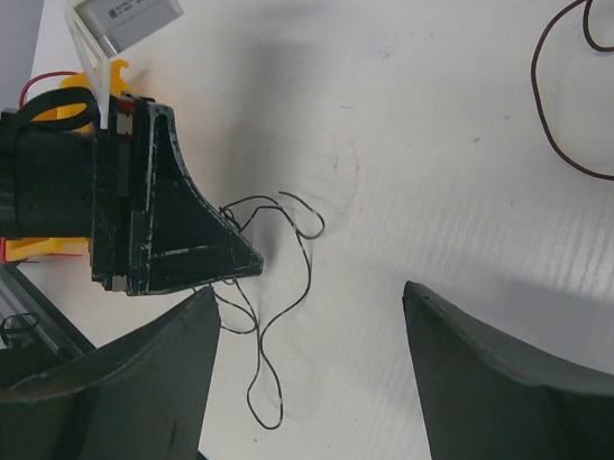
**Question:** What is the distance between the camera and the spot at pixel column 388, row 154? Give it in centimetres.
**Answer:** 24.6 centimetres

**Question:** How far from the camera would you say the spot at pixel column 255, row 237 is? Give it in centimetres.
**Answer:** 31.0 centimetres

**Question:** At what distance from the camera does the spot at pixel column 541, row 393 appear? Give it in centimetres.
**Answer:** 6.0 centimetres

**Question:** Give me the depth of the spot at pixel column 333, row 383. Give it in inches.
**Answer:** 10.0 inches

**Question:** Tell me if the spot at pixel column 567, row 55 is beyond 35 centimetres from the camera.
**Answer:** no

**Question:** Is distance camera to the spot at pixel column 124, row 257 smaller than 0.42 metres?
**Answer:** yes

